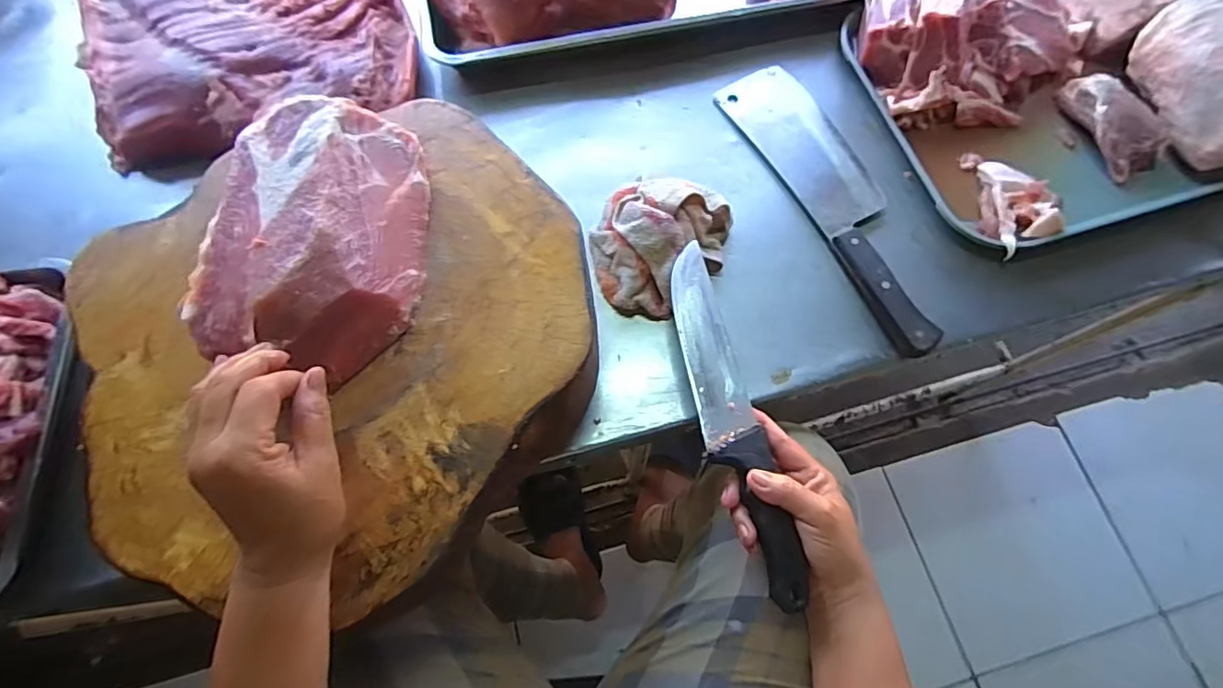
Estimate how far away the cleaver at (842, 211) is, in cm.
57.1
